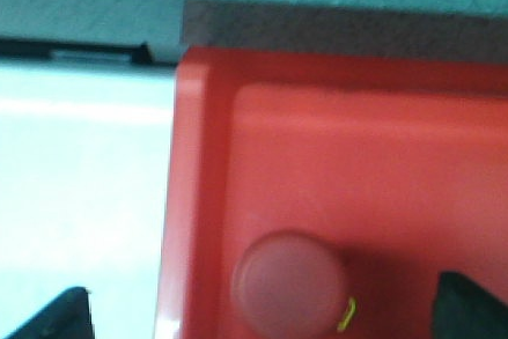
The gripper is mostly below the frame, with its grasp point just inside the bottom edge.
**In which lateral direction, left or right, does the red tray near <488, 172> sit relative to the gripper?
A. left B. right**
B. right

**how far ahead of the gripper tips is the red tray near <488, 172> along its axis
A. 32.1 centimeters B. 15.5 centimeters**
B. 15.5 centimeters

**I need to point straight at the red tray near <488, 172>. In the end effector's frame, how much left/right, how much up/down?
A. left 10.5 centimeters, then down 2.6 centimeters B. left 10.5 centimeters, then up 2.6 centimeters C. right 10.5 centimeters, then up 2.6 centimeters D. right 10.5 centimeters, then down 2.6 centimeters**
D. right 10.5 centimeters, then down 2.6 centimeters

